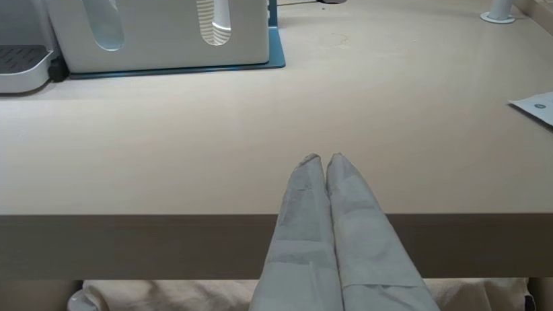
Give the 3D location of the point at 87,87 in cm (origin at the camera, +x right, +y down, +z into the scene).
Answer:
(-25.1, -8.9, 59.6)

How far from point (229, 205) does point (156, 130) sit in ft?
0.526

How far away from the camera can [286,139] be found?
0.483 m

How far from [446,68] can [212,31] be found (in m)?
0.326

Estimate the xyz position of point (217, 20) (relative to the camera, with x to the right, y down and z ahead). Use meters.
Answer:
(-0.078, -0.176, 0.596)

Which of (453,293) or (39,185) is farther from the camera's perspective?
(453,293)

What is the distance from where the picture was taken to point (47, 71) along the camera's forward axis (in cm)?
60.1

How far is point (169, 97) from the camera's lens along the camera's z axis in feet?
1.857

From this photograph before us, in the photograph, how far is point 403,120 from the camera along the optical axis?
1.670ft

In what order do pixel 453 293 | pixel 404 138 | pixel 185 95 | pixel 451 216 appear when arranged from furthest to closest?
pixel 453 293 → pixel 185 95 → pixel 404 138 → pixel 451 216

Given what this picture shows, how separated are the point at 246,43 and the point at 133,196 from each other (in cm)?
28.9

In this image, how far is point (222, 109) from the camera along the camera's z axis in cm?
53.8

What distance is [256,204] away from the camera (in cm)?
39.7

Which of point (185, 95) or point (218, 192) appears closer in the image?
point (218, 192)

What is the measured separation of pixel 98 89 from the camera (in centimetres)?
58.8

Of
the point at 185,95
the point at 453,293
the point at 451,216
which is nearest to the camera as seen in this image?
the point at 451,216

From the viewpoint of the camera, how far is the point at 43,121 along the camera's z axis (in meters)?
0.528

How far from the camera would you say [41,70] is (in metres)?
0.590

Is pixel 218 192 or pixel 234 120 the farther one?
pixel 234 120

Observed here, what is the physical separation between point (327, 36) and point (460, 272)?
44.0 centimetres

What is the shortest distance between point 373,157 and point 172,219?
0.211m

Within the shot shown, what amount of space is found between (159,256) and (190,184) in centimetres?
7.8

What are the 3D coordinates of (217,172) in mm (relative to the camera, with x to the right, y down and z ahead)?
(-59, 18, 438)
